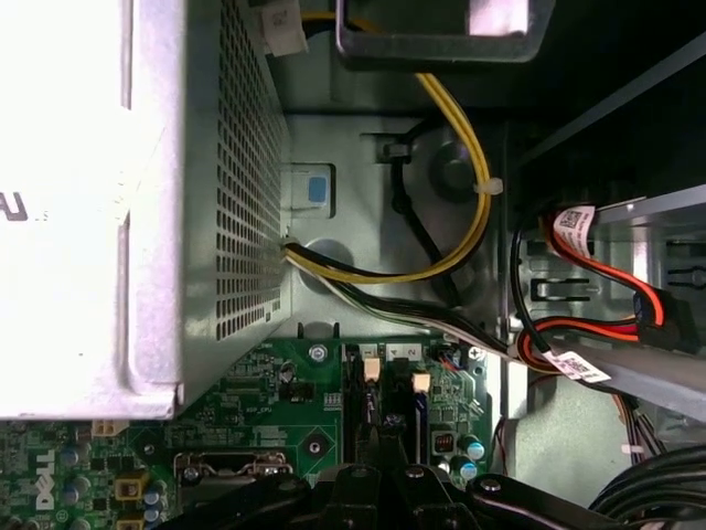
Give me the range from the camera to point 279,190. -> 16.8cm.
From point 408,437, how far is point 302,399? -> 5.0cm.
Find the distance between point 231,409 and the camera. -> 19.9cm.
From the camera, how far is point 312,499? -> 9.7cm.
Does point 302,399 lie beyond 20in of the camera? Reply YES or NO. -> NO.
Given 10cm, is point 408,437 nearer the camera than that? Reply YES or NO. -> NO.
